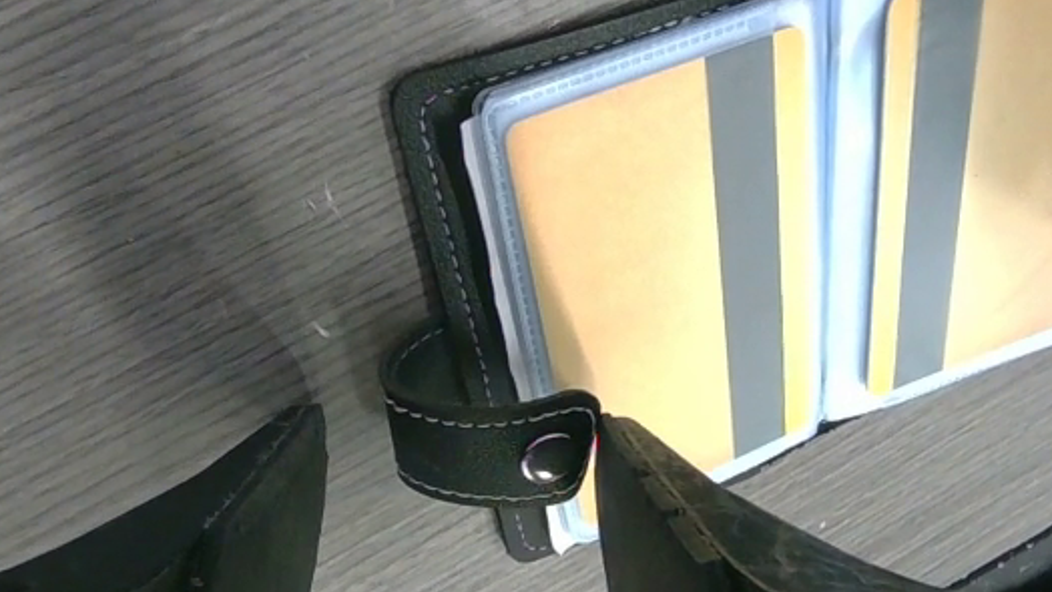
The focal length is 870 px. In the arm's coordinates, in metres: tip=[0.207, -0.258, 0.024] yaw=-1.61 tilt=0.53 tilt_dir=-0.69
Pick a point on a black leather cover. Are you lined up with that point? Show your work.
Black leather cover: at (462, 424)
Spot straight below the gripper: (452, 427)
Offset right in the image ≈ -0.002 m
Offset up in the image ≈ 0.007 m
Image right, in the arm's axes = (cos(yaw), sin(yaw)) = (cos(-1.61), sin(-1.61)) = (-0.039, -0.999)
Image up, in the arm's axes = (-sin(yaw), cos(yaw)) = (0.999, -0.039)
Move = offset right × image right + offset up × image up = -0.002 × (-0.039, -0.999) + 0.007 × (0.999, -0.039) = (0.007, 0.002) m
Goal = tip + move = (0.207, -0.258) + (0.007, 0.002) = (0.214, -0.256) m
Length of the move = √(0.007² + 0.002²) = 0.007 m
Lined up (within 0.02 m)? 0.007 < 0.02, so yes
